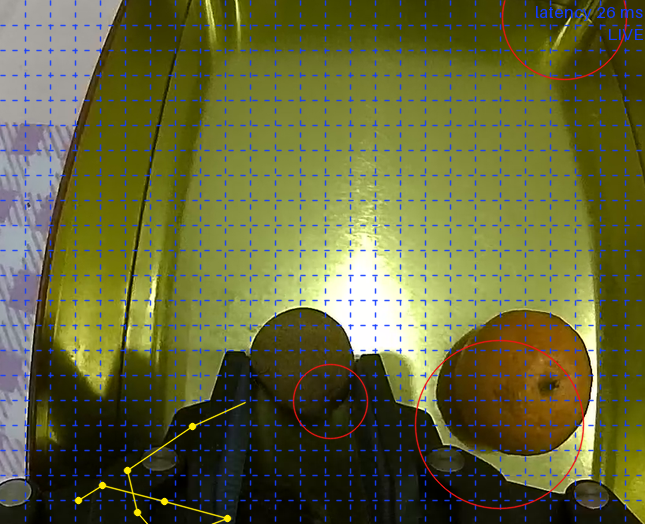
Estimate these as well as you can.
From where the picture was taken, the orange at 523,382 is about 10.4 cm away.
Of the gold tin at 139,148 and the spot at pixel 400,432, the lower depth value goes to the spot at pixel 400,432.
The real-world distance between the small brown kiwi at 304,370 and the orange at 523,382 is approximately 5.2 cm.
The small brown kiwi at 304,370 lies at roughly 11.2 cm from the camera.
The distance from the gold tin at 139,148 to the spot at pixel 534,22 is 15.7 cm.
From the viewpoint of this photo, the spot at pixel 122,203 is 12.2 cm away.
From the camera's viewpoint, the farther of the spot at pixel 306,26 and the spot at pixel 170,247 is the spot at pixel 306,26.
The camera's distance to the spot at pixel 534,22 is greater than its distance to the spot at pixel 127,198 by 4.0 cm.
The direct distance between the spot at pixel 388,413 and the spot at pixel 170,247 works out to 8.0 cm.
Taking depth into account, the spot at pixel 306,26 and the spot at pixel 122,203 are 9.3 cm apart.
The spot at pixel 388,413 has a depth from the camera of 9.5 cm.
